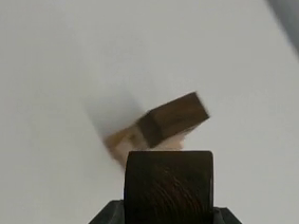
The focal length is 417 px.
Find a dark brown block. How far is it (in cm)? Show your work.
Pixel: (168, 196)
Edges: (124, 197), (212, 197)
Size in pixels = 212 - 124 = 88 px
Physical size ≈ 3.0 cm
Depth = focal length * physical size / size in pixels = 417 * 3.0 / 88 = 14.2 cm
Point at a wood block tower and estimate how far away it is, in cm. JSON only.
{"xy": [162, 128], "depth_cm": 37.1}
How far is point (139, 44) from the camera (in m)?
0.521
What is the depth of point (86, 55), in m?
0.477
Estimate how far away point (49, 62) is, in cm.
45.1
